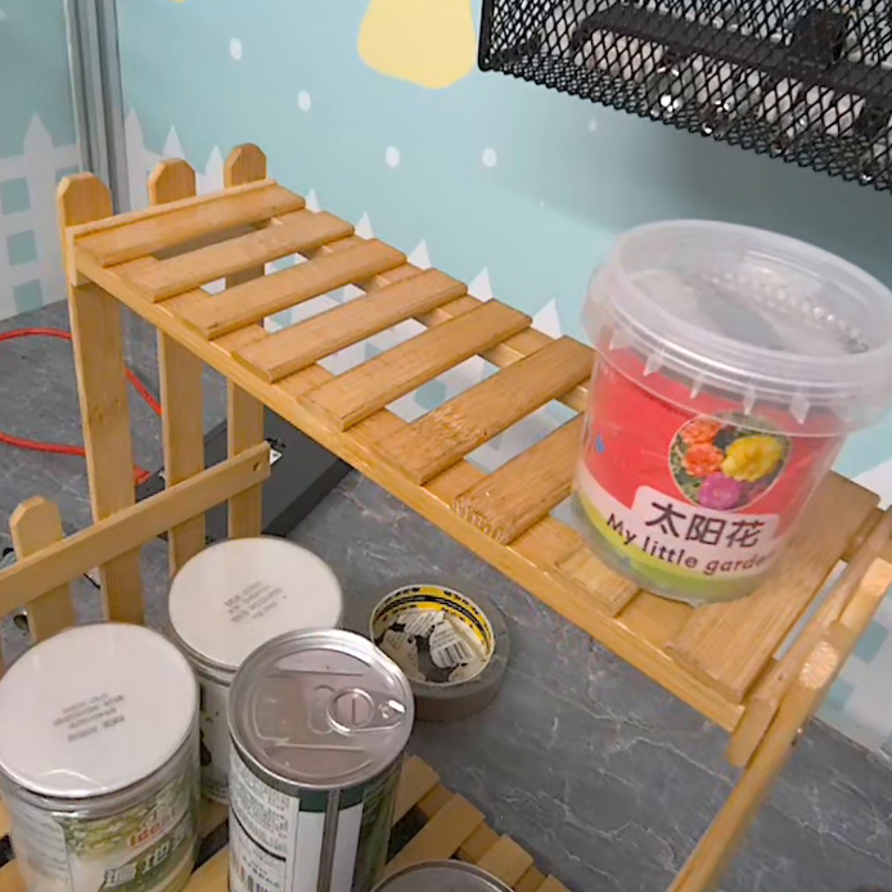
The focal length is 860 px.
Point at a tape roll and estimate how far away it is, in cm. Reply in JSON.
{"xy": [441, 634], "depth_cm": 56.9}
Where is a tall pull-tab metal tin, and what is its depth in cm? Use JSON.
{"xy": [320, 692], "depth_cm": 36.3}
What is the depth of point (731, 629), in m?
0.208
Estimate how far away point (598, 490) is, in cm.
21.4
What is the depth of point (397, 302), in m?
0.323
